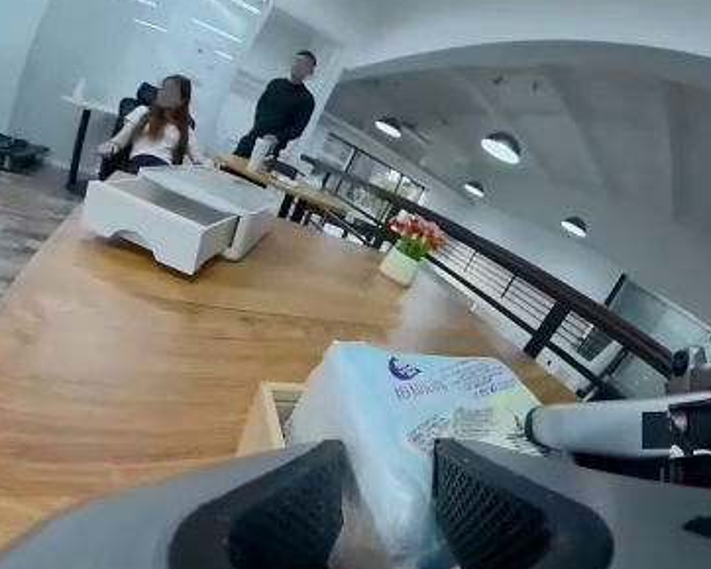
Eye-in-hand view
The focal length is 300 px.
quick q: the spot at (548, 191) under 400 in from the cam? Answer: Yes
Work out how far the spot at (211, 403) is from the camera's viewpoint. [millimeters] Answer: 212 mm
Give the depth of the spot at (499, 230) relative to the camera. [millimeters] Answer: 5766 mm
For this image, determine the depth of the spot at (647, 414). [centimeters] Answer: 9.4 cm
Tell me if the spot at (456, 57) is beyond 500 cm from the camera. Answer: No
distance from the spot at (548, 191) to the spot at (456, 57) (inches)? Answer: 182.1 in
